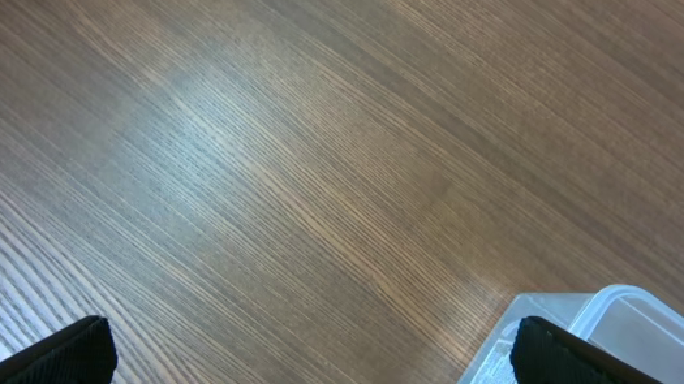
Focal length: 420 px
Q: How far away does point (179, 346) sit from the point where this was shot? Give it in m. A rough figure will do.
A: 0.28 m
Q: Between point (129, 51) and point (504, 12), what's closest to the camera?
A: point (129, 51)
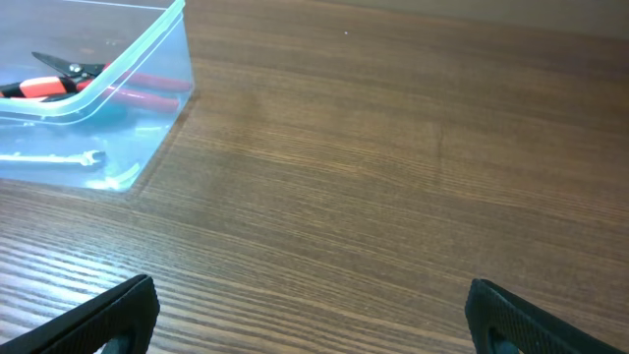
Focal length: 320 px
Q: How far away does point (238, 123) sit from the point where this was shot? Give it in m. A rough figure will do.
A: 0.33 m
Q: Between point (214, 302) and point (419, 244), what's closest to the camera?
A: point (214, 302)
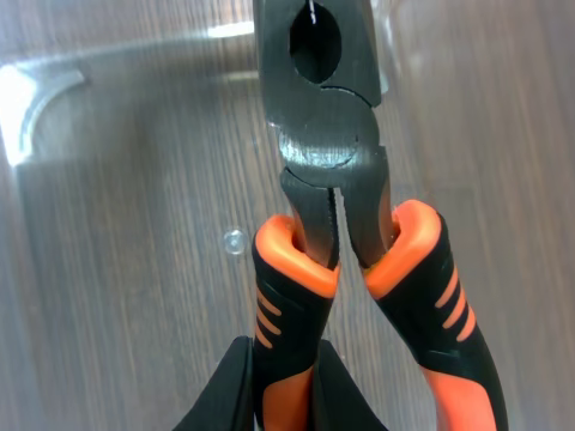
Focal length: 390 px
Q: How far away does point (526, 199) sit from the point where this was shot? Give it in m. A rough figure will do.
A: 0.17 m
